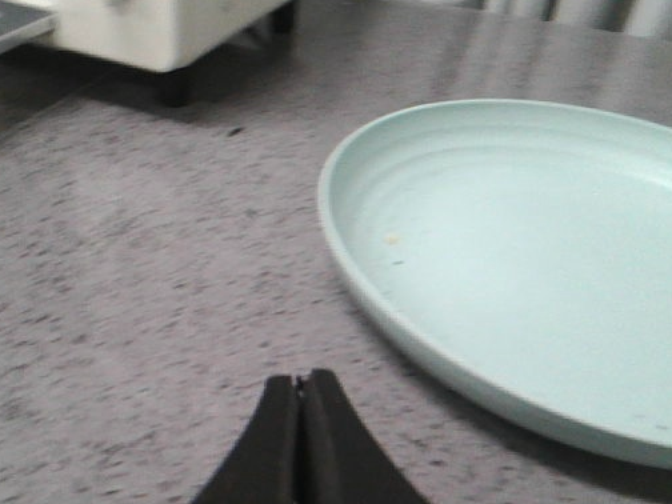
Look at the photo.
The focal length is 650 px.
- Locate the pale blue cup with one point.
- I can't spot any pale blue cup.
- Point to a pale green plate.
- column 544, row 260
